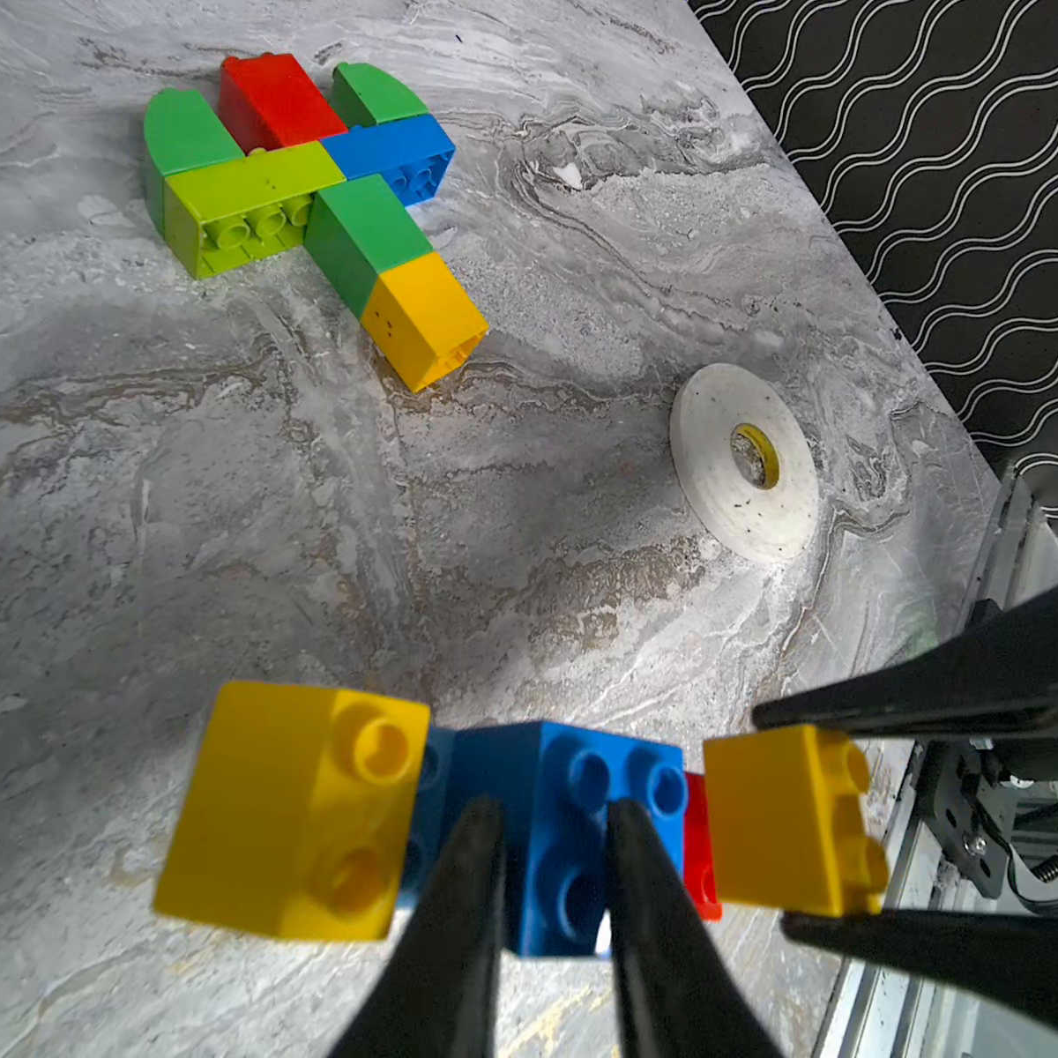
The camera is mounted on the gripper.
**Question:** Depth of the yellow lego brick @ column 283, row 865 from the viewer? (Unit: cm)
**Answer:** ~8.3 centimeters

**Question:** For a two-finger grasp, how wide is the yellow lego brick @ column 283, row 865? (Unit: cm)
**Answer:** ~3.5 centimeters

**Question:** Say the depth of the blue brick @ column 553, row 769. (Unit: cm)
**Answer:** ~9.5 centimeters

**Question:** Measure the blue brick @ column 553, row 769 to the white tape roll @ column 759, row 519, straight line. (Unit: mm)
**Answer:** ~279 millimeters

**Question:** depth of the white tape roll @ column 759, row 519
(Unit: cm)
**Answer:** ~34.7 centimeters

